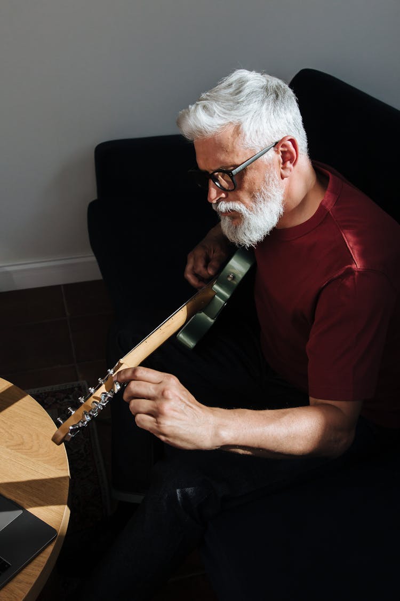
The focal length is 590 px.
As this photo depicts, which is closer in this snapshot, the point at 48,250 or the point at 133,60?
the point at 133,60

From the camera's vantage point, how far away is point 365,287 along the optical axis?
1.16 m

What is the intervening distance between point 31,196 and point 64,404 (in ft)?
2.72

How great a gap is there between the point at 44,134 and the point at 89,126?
0.17m

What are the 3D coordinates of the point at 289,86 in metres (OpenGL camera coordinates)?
(0.32, 0.75, -2.06)

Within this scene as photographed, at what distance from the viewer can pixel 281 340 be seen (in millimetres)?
1453

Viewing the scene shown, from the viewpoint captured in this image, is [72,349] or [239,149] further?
[72,349]

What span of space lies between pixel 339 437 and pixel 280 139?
24.6 inches

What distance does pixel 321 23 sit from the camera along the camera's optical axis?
2150 millimetres

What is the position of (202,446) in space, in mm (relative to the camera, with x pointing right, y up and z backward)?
(5, -281, -1133)

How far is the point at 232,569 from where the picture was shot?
1.16 metres

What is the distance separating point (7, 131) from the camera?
209 cm

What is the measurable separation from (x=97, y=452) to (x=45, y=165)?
1.08 metres

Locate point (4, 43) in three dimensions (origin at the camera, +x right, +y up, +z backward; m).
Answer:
(-0.64, 0.84, -1.93)

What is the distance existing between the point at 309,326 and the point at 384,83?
1434 mm

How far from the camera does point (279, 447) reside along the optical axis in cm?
116

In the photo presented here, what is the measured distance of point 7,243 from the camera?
2.35 metres

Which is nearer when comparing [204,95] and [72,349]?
[204,95]

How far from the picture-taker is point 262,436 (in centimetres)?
115

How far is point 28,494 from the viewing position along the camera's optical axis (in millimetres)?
1136

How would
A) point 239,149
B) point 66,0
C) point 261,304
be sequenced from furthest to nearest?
point 66,0 > point 261,304 > point 239,149

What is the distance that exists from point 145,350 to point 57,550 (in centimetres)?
43

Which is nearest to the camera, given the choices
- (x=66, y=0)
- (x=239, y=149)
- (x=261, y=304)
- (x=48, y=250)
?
(x=239, y=149)
